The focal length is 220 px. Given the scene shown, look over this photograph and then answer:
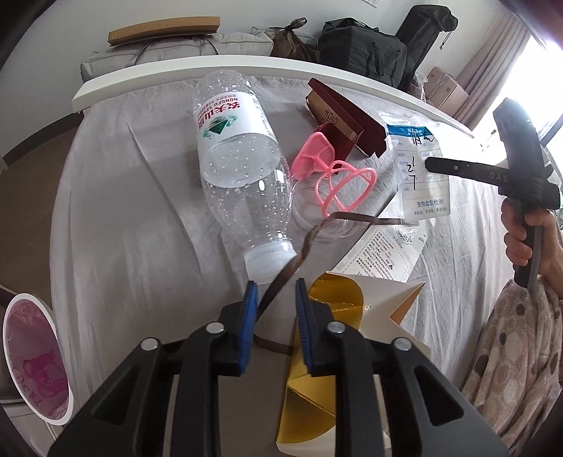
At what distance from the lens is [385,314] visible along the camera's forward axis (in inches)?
5.22

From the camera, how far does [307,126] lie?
0.247 meters

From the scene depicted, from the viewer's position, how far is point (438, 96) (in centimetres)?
110.9

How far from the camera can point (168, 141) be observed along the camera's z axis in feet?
0.604

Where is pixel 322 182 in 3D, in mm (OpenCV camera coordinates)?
(45, -54, 212)

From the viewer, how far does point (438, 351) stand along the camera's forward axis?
0.530ft

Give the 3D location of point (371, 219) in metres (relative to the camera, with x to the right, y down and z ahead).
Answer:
(0.094, -0.016, 0.205)

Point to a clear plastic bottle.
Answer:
(239,165)

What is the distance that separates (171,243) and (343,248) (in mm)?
140

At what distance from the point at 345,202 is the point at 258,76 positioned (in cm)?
24.2

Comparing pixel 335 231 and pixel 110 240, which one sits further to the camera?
pixel 335 231

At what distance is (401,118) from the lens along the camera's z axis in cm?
20.0

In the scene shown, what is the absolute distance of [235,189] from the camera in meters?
0.125

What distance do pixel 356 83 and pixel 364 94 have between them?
3.2 centimetres

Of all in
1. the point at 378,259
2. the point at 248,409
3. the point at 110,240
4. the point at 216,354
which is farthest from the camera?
the point at 378,259

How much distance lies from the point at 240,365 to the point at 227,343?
0.035ft

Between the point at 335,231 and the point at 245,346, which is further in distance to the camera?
the point at 335,231

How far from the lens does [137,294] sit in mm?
123

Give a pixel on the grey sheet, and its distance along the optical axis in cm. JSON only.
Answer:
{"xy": [134, 211], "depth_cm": 14.7}

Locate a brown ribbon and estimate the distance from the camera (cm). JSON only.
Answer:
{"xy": [282, 278], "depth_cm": 12.6}
